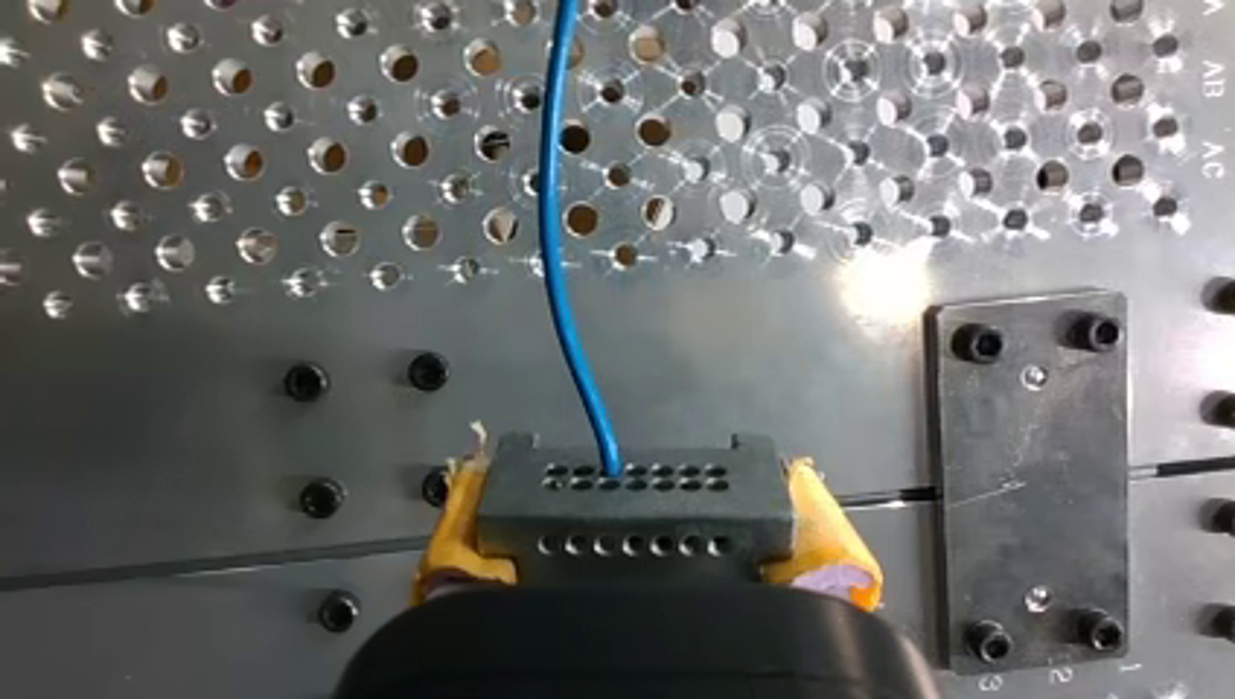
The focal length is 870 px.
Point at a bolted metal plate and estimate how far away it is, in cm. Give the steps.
Position in the image: (1032, 406)
Edge pixels: (943, 487), (1126, 476)
Apparent span = sqrt((1126 - 943)^2 + (487 - 476)^2) = 183 px
Physical span ≈ 4.8 cm
Depth = focal length * physical span / apparent span = 870 * 4.8 / 183 = 22.8 cm
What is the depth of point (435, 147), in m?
0.216
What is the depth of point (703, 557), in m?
0.119
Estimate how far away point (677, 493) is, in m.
0.123
